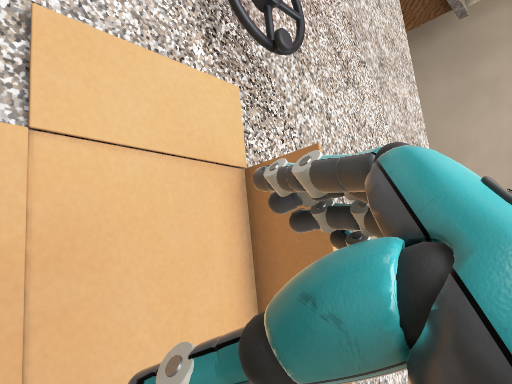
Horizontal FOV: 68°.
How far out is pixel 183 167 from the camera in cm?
36.3

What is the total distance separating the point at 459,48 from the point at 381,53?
80.96 inches

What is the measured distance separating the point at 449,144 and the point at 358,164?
107.81 inches

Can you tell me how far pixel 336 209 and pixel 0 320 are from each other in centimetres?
21.8

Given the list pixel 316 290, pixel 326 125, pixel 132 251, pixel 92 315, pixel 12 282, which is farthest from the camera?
pixel 326 125

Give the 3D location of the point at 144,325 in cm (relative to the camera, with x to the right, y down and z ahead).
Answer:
(-8.8, 10.5, 30.0)

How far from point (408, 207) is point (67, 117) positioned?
283mm

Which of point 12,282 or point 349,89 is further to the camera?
point 349,89

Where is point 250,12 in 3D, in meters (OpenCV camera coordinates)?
(-0.007, -0.243, 0.516)

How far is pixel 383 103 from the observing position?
2.672 ft

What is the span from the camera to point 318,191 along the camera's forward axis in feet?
0.369

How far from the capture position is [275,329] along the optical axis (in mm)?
64

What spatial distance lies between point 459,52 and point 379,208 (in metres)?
2.930

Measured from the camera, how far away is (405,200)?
0.222ft

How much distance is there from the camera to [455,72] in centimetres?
252.3

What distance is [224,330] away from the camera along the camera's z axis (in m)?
0.357

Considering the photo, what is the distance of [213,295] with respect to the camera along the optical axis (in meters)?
0.356

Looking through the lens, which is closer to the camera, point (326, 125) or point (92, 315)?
point (92, 315)

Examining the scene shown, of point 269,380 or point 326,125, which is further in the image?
point 326,125

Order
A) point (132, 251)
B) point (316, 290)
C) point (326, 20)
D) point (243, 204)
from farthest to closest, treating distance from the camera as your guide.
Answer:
point (326, 20) > point (243, 204) > point (132, 251) > point (316, 290)

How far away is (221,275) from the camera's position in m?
0.369

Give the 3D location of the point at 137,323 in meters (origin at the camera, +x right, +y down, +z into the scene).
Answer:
(-0.092, 0.102, 0.296)

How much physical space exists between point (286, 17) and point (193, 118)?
0.302m
